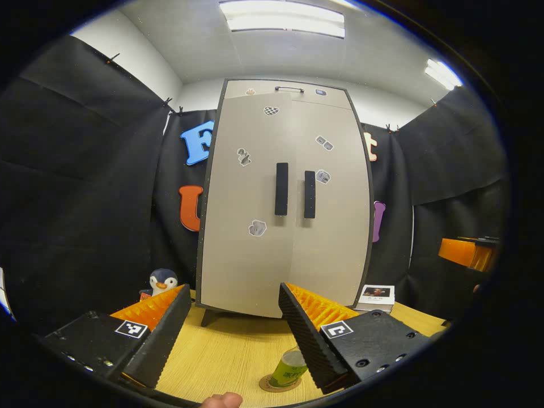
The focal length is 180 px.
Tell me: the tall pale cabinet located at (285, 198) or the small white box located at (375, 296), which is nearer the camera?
The tall pale cabinet

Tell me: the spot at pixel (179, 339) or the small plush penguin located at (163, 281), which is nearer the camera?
The spot at pixel (179, 339)

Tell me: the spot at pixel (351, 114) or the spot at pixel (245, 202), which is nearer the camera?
The spot at pixel (245, 202)

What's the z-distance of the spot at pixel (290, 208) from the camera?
43.4 cm

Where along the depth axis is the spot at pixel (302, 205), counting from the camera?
45.7 cm

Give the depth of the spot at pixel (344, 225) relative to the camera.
46.1 cm

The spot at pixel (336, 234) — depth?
45.5 cm

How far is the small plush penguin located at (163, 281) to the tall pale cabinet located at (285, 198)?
49.5 cm

